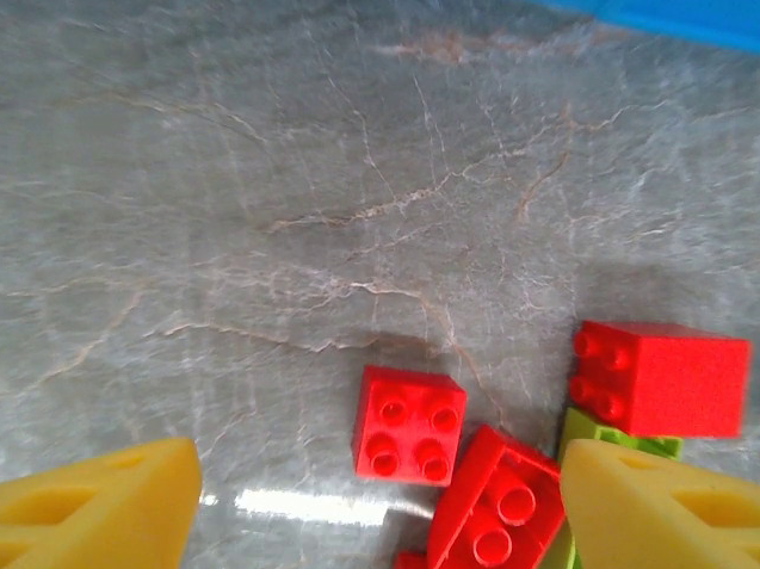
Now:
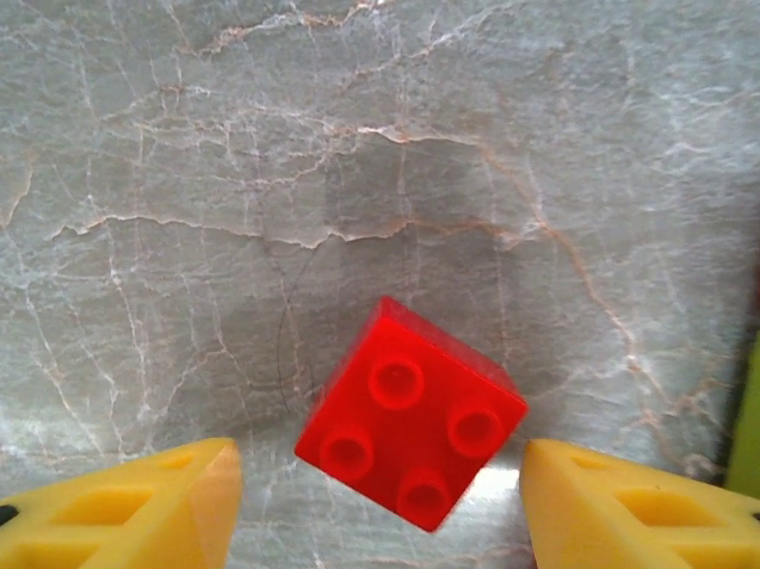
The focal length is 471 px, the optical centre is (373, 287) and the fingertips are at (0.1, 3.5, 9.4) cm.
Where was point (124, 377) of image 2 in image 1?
[183, 429]
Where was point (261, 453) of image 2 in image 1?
[271, 482]
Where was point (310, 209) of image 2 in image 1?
[319, 328]
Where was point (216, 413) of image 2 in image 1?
[244, 454]
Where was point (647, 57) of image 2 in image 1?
[511, 257]
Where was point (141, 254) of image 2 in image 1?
[206, 349]
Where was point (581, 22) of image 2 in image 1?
[478, 236]
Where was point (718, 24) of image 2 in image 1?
[546, 244]
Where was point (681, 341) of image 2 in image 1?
[528, 414]
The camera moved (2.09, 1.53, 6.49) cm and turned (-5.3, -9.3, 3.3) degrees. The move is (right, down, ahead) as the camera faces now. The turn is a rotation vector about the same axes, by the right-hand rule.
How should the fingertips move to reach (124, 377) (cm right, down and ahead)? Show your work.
Same point in image 1: (183, 429)
Lens distortion: small
Corrected for the turn = (183, 429) rotated by (5.3, 9.3, -3.3) degrees = (277, 385)
Parallax in x = 277 - 124 = 153 px
Pixels from centre = 277 - 373 = -96 px
Depth = (focal length * move right - pixels from centre * move ahead) / parallax = (471 * 2.09 - (-96) * 6.49) / 153 = (984.39 - (-623.04)) / 153 = 1607.43 / 153 = 10.5 cm
Right of the camera = (x - centre x) * depth / focal length = (124 - 373) * 10.5 / 471 = -5.6 cm
Down from the camera = (y - centre y) * depth / focal length = (377 - 287) * 10.5 / 471 = 2.0 cm
From the fingertips = (right, down, depth) - fingertips = (-5.6, 2.0, 10.5) - (0.1, 3.5, 9.4) = (-5.7, -1.5, 1.1) cm
Between the fingers? no
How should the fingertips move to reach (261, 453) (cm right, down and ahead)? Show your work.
Same point in image 1: (271, 482)
Lens distortion: small
Corrected for the turn = (271, 482) rotated by (5.3, 9.3, -3.3) degrees = (361, 433)
Parallax in x = 361 - 261 = 100 px
Pixels from centre = 361 - 373 = -12 px
Depth = (focal length * move right - pixels from centre * move ahead) / parallax = (471 * 2.09 - (-12) * 6.49) / 100 = (984.39 - (-77.88)) / 100 = 1062.27 / 100 = 10.6 cm
Right of the camera = (x - centre x) * depth / focal length = (261 - 373) * 10.6 / 471 = -2.5 cm
Down from the camera = (y - centre y) * depth / focal length = (453 - 287) * 10.6 / 471 = 3.7 cm
From the fingertips = (right, down, depth) - fingertips = (-2.5, 3.7, 10.6) - (0.1, 3.5, 9.4) = (-2.6, 0.2, 1.2) cm
Between the fingers? maybe
